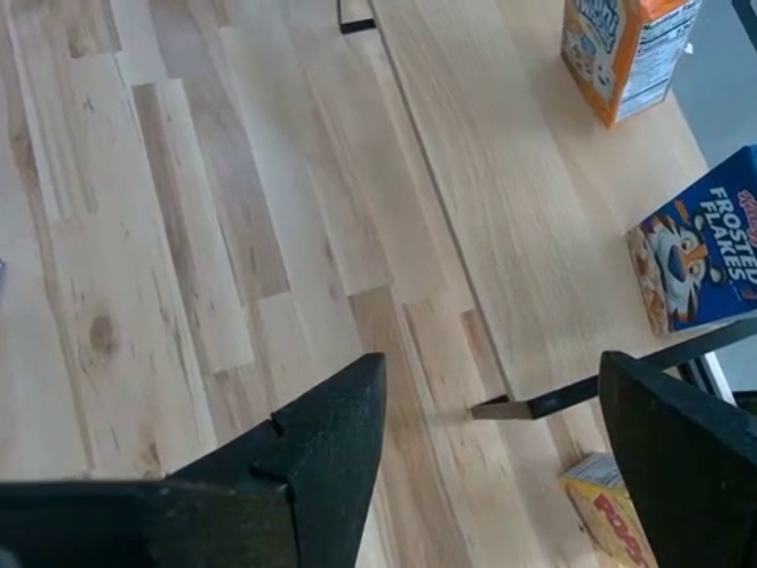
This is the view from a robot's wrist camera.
left or right: which way does the small blue cardboard cereal box at <751, 246> go to reach the orange-red cardboard cereal box at <625, 33>? Answer: Left.
Horizontally in the image, which side of the yellow box at <590, 482> is the gripper on? Answer: Left.
Which vertical direction in the frame gets the yellow box at <590, 482> over to the orange-red cardboard cereal box at <625, 33>? Answer: Up.
Does the small blue cardboard cereal box at <751, 246> have to move farther from or closer to the camera to get to the yellow box at <590, 482>? Answer: Farther.
